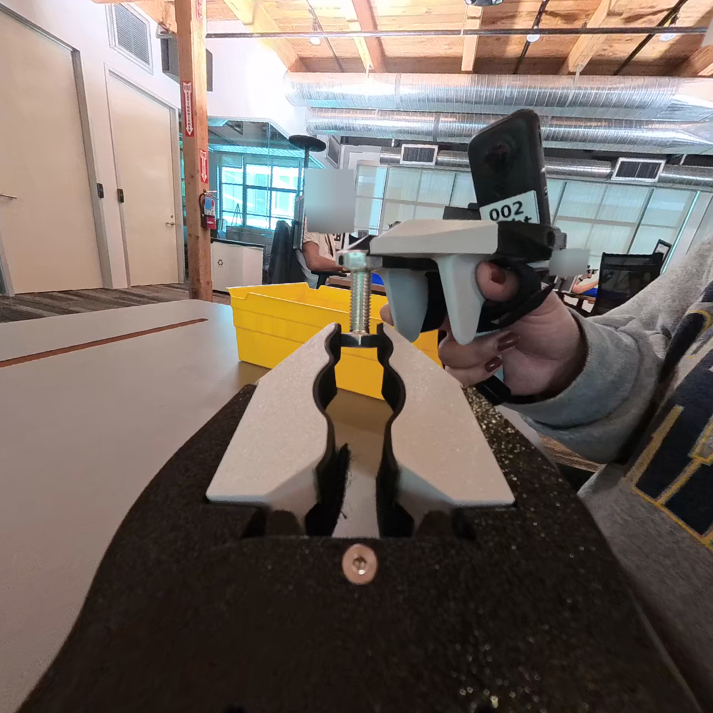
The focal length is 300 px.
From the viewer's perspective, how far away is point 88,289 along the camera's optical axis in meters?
3.610

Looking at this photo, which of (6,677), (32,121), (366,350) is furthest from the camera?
(32,121)

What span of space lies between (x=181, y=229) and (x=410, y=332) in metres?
5.678

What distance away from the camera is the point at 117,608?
1.87 inches

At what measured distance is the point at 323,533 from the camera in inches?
7.33

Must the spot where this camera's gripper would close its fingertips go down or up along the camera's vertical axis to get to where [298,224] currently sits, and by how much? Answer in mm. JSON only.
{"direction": "up", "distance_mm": 789}

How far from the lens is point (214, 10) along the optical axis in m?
3.672

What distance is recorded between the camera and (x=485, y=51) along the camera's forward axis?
376.1cm

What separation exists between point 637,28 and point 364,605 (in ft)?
15.556

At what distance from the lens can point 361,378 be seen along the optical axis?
1.211 feet

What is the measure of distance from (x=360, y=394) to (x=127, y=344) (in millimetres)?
351

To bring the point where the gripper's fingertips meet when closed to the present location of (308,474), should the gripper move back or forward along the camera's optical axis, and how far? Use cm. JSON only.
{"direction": "back", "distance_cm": 8.3}

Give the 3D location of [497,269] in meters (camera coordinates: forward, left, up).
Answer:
(0.151, -0.071, 0.044)

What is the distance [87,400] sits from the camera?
0.950 feet

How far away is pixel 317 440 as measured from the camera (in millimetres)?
76

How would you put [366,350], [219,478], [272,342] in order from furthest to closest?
[272,342] → [366,350] → [219,478]

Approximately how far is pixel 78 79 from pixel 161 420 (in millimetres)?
4879

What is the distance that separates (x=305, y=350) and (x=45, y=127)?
4.719m

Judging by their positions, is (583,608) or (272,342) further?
(272,342)

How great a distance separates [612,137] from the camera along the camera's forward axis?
12.792ft

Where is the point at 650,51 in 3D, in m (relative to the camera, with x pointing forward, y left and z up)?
(3.287, -3.234, 3.352)

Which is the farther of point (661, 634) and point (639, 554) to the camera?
point (639, 554)

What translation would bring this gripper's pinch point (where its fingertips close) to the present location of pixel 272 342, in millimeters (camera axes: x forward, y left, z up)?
(242, 110, 3)

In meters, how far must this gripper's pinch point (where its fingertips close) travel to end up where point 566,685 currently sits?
0.130

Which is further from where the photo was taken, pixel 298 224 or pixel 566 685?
pixel 298 224

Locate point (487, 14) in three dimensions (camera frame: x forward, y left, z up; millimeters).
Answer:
(3194, -1402, 3654)
